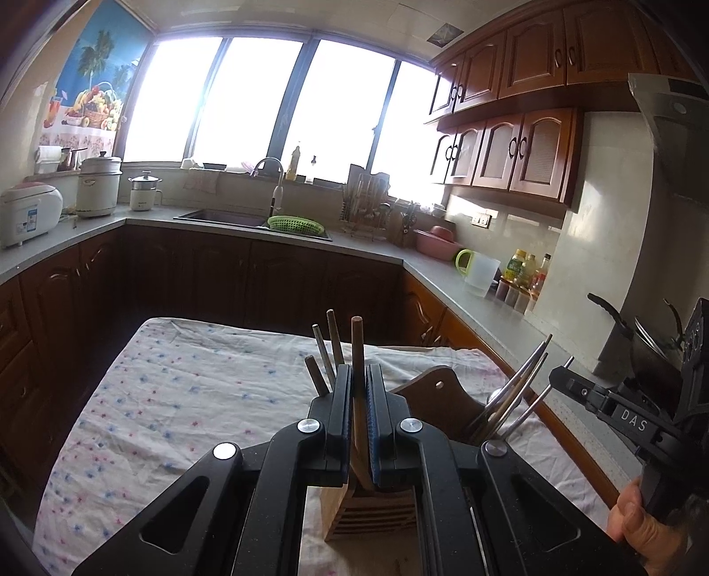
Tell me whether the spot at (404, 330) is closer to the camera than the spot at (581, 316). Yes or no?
No.
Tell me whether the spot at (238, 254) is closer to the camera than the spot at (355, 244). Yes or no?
Yes.
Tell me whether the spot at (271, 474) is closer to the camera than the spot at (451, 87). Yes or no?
Yes.
